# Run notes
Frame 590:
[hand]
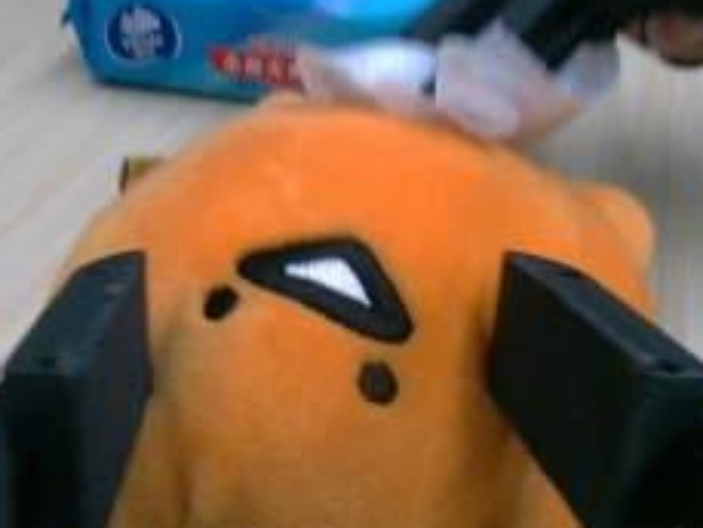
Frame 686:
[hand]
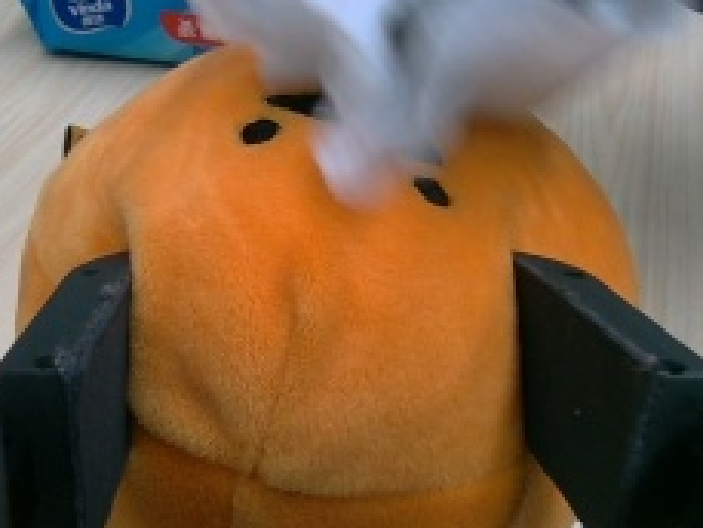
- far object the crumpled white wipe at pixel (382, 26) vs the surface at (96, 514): The crumpled white wipe at pixel (382, 26)
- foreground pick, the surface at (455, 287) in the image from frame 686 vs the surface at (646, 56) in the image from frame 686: The surface at (455, 287) in the image from frame 686
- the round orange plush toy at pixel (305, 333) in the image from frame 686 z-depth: 7.7 centimeters
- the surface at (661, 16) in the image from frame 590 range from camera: 17.1 centimeters
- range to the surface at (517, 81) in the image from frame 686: 10.2 centimeters
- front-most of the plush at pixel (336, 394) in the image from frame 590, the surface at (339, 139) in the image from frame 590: The plush at pixel (336, 394) in the image from frame 590
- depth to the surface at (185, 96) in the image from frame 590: 31.1 centimeters
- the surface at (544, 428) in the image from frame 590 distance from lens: 8.9 centimeters
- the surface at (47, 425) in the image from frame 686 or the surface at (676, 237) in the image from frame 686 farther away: The surface at (676, 237) in the image from frame 686
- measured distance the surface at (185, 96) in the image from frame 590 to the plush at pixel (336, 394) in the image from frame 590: 25.1 centimeters
